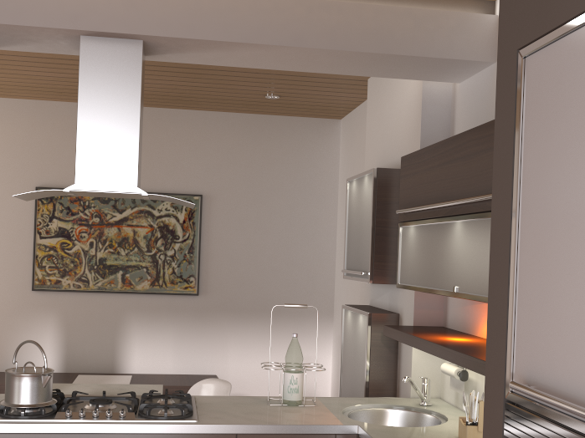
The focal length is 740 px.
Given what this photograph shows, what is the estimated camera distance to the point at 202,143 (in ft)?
19.4

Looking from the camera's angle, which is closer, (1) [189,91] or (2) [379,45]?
(2) [379,45]

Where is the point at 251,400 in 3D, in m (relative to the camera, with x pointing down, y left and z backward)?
(0.84, 0.19, -3.37)

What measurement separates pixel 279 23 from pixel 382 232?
50.2 inches

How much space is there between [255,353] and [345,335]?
1.76 metres

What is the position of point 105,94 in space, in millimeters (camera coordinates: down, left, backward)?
(-500, 752, -3002)

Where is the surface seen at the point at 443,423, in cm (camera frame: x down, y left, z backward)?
(85, -63, -306)

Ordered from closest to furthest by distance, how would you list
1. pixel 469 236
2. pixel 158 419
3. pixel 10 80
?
pixel 469 236, pixel 158 419, pixel 10 80

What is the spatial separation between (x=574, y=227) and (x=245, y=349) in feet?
15.5

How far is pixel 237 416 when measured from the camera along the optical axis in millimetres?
3024

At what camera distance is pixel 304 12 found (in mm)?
3073

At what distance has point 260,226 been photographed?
235 inches

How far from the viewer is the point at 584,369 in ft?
4.36

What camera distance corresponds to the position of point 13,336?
5621mm

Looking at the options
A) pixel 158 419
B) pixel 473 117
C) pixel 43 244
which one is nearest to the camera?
pixel 158 419

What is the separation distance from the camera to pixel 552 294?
4.77 ft

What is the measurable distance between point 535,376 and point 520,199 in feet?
1.24

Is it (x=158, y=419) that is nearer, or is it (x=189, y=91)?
(x=158, y=419)

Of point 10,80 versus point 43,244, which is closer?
point 10,80

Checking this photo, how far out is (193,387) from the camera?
14.1 ft

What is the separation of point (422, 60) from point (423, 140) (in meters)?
0.54

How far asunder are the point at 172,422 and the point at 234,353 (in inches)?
119

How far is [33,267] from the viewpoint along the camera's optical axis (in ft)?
18.5
